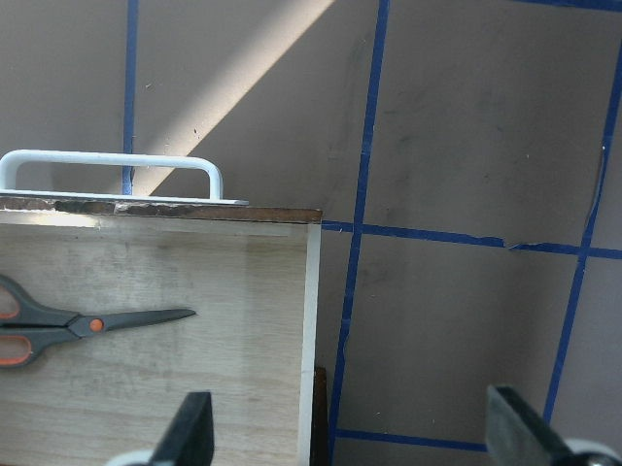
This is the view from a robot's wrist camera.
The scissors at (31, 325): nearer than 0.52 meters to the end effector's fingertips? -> Yes.
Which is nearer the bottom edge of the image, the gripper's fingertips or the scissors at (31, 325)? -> The gripper's fingertips.
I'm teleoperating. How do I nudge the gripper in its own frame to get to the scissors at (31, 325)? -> Left: 0.241 meters, down: 0.037 meters, forward: 0.198 meters.
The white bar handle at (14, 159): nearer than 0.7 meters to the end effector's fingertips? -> Yes.
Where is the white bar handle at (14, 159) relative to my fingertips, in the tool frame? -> Left: 0.231 meters, up: 0.095 meters, forward: 0.175 meters.
